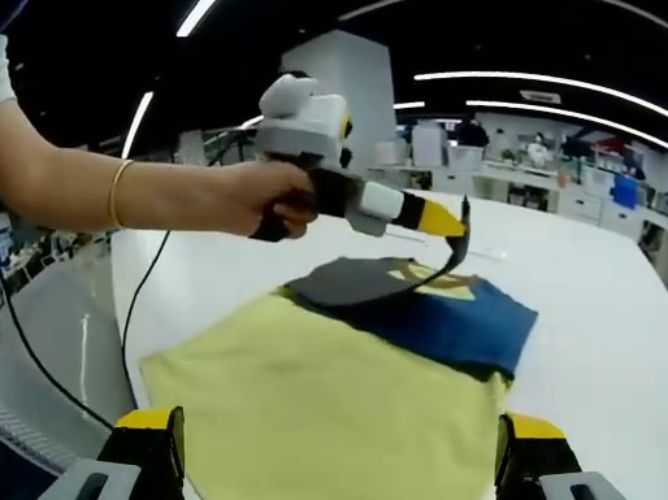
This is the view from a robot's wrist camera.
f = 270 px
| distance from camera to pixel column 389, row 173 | 9.8ft |
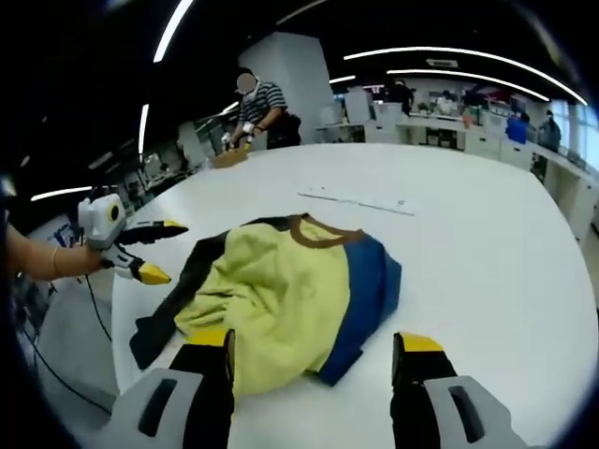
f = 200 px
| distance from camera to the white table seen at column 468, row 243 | 0.8ft |
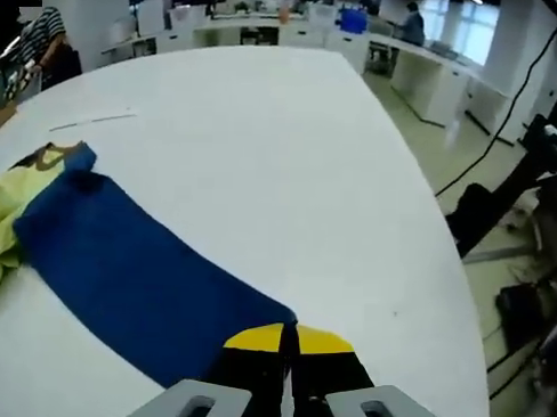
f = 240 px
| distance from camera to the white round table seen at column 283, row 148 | 0.9ft |
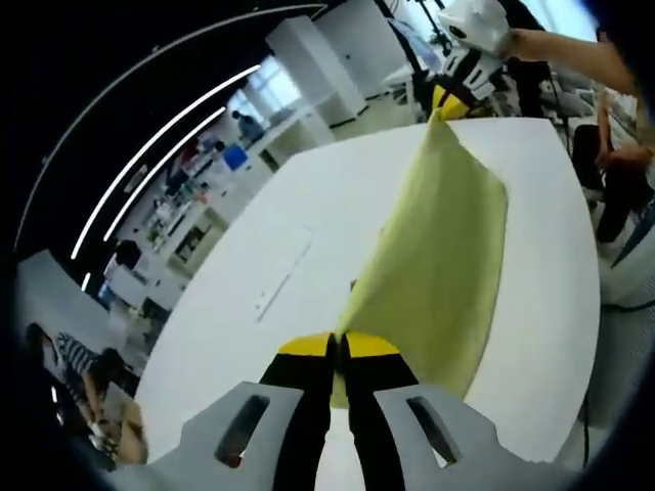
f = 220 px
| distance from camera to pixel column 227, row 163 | 7.1ft |
